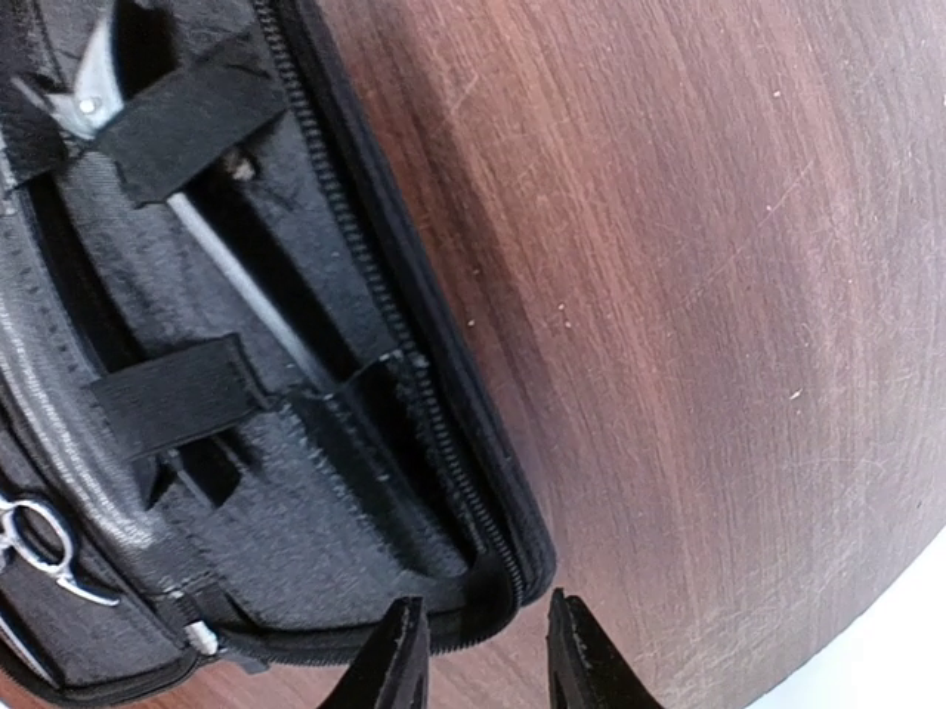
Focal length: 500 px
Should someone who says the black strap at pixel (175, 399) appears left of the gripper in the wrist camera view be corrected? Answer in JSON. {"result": "no"}
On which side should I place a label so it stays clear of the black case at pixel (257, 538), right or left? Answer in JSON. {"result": "right"}
